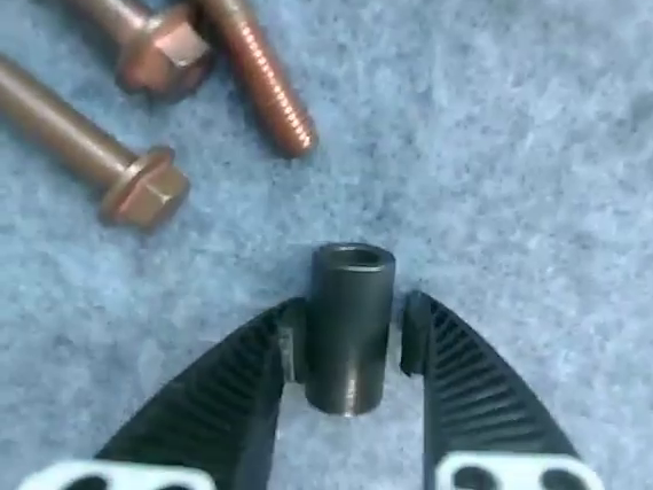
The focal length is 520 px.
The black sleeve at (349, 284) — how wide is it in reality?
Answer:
1.8 cm
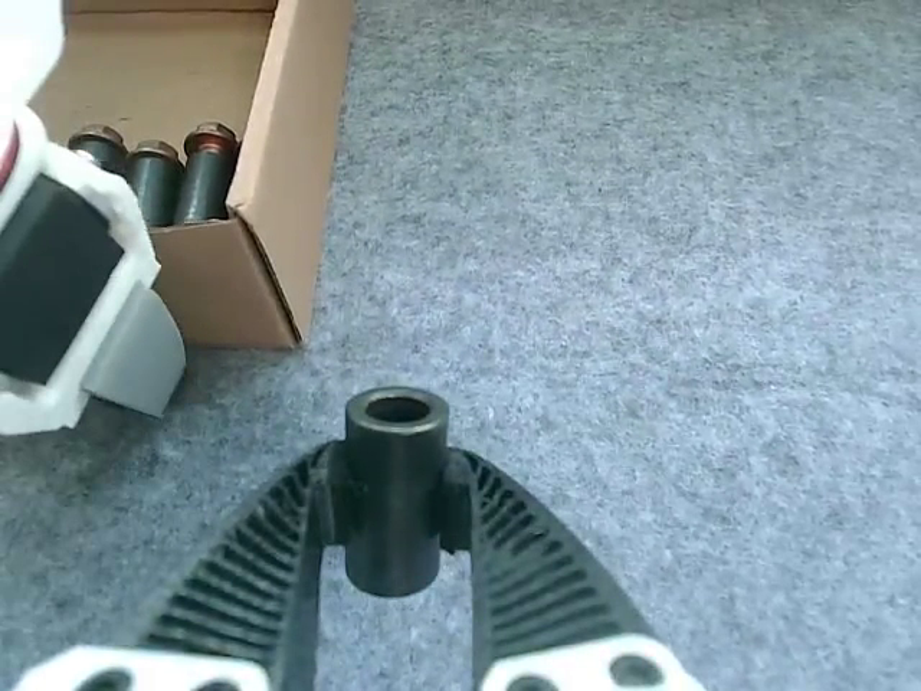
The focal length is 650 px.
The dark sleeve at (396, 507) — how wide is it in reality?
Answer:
2.1 cm
